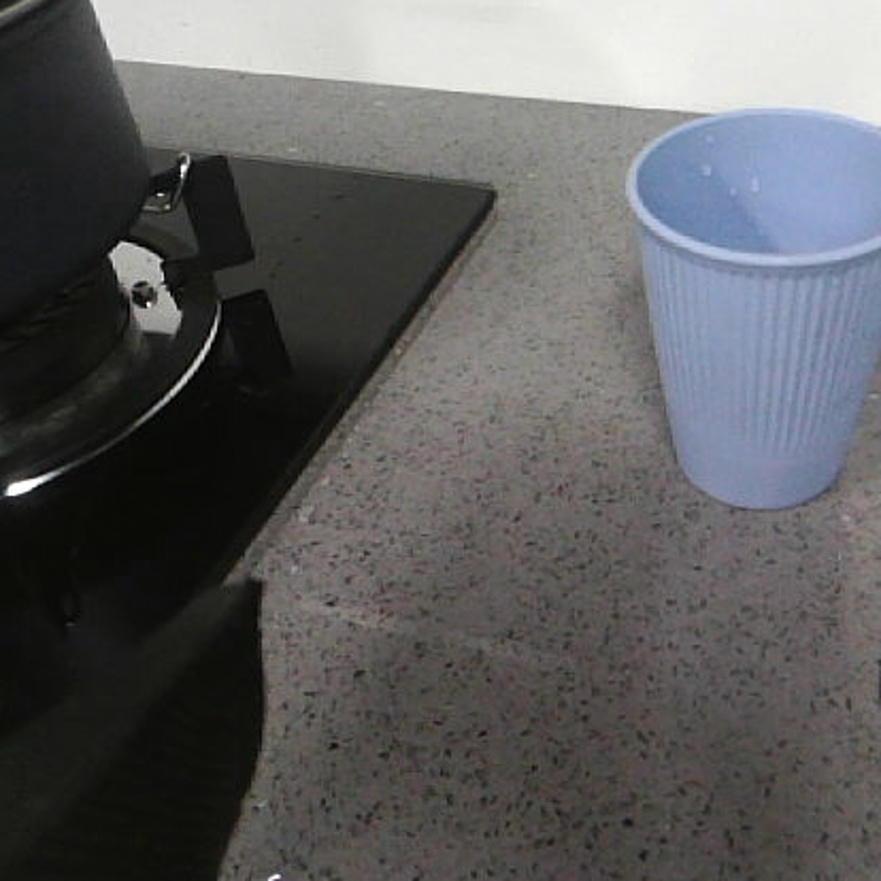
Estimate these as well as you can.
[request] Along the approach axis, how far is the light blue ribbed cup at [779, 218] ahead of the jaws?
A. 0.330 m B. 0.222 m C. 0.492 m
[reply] B. 0.222 m
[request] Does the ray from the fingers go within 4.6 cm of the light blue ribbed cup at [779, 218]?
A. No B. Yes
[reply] A. No
